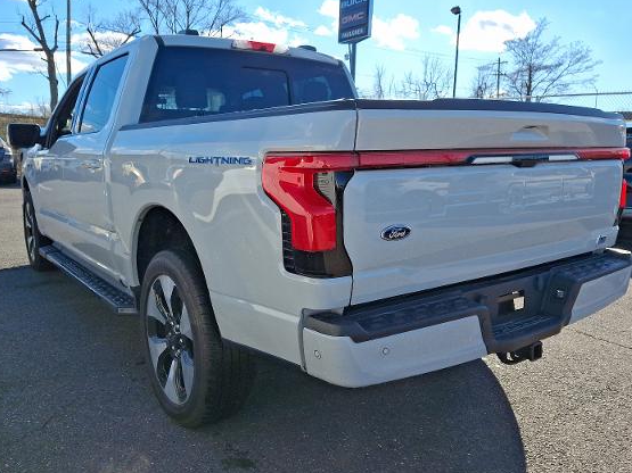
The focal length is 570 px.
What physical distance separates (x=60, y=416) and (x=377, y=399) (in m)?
1.74

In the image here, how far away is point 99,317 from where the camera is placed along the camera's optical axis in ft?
15.4

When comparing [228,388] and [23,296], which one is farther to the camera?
[23,296]

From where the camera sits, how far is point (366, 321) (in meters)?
2.16

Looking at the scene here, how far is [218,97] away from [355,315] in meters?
2.28

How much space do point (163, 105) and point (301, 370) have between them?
220 centimetres

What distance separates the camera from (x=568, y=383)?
3.50m

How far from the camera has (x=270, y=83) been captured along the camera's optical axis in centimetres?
418

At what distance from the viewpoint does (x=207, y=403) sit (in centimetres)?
272

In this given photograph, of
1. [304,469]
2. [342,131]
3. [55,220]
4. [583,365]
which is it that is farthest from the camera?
[55,220]

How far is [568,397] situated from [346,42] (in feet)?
49.3

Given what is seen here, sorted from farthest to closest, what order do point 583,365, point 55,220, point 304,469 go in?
point 55,220 > point 583,365 > point 304,469

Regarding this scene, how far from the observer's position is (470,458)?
270 centimetres

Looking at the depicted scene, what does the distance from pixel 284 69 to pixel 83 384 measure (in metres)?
2.56

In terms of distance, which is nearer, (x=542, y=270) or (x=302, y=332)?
(x=302, y=332)

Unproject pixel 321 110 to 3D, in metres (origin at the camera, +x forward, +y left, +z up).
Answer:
(2.07, -0.02, 0.45)

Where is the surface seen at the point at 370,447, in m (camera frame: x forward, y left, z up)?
(2.79, -0.27, -1.03)

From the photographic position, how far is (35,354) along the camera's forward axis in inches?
155

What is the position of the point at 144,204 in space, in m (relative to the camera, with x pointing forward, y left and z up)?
(3.09, 0.93, 0.17)

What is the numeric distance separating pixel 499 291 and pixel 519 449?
2.67ft

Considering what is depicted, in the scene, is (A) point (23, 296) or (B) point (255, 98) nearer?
(B) point (255, 98)

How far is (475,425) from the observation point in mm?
3008

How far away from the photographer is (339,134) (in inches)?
79.9
